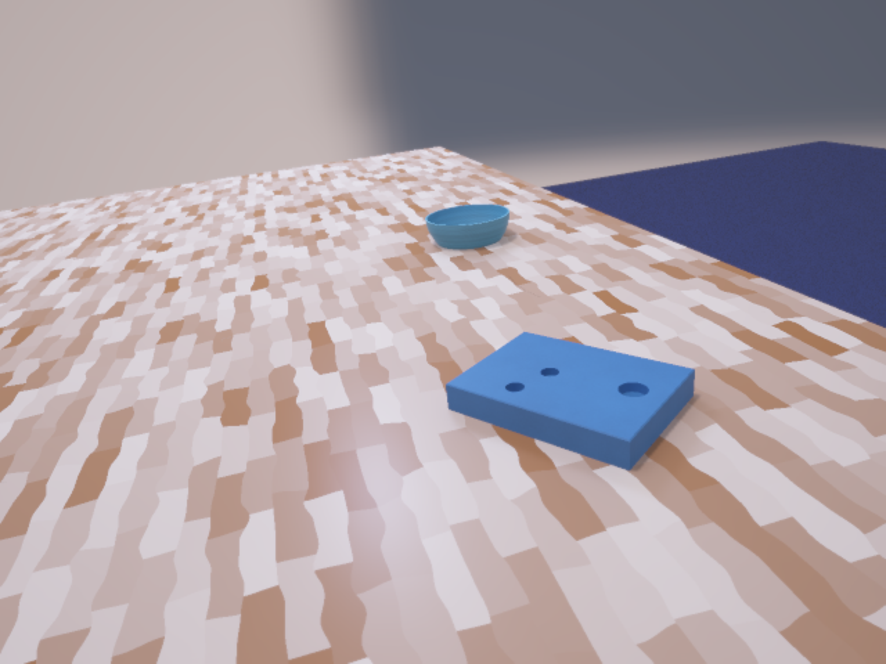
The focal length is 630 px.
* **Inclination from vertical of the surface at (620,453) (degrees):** 0
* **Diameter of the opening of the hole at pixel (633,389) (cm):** 1
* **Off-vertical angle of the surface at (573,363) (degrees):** 90
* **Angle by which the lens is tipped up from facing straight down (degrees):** 66
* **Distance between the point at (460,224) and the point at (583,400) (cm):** 31
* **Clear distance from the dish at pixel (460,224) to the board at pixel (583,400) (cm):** 18
